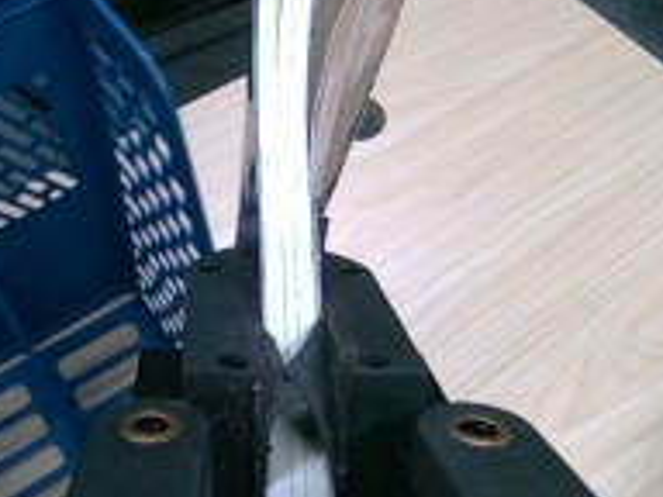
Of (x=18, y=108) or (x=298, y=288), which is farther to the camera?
(x=18, y=108)

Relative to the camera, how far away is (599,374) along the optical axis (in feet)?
1.720

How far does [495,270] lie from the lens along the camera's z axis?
21.97 inches

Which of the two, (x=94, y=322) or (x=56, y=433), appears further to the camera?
(x=94, y=322)

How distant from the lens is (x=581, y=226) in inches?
23.12

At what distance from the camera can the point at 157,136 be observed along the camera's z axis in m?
0.291

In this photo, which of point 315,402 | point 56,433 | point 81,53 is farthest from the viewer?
point 56,433

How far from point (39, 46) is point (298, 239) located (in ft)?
0.835

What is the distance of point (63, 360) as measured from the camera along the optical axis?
1.572 ft

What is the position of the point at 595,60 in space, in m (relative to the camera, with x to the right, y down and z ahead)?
(0.218, -0.158, 0.680)

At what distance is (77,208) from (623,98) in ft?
1.526

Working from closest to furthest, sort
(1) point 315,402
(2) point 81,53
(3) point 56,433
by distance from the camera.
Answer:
(1) point 315,402 < (2) point 81,53 < (3) point 56,433

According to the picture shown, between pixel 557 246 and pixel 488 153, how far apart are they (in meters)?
0.093

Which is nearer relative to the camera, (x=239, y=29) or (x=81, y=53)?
(x=81, y=53)

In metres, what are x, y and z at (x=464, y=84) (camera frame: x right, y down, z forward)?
(0.106, -0.135, 0.651)

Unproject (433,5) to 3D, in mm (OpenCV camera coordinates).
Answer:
(87, -216, 698)

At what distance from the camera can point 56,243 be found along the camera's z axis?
41.7 cm

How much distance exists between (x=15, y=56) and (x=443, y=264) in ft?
1.122

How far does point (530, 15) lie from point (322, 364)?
0.674m

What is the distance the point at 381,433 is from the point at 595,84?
2.097ft

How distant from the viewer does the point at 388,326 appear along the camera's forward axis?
0.300ft

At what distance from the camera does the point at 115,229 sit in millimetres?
438

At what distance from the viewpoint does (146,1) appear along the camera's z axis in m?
1.584
